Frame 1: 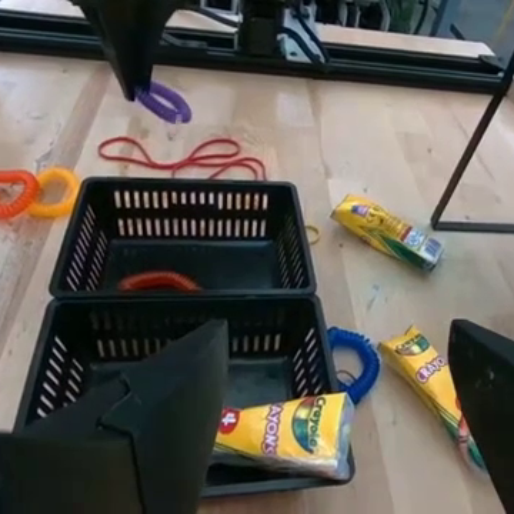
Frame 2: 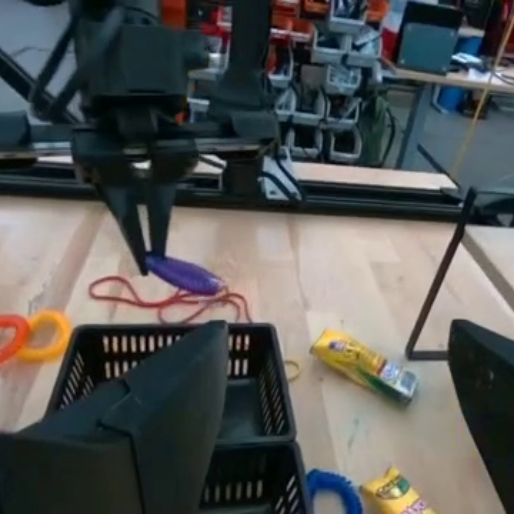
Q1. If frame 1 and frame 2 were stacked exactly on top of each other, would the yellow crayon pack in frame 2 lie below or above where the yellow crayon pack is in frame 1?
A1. below

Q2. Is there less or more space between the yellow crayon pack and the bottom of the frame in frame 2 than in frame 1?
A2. less

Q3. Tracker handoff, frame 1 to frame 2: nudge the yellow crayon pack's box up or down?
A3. down

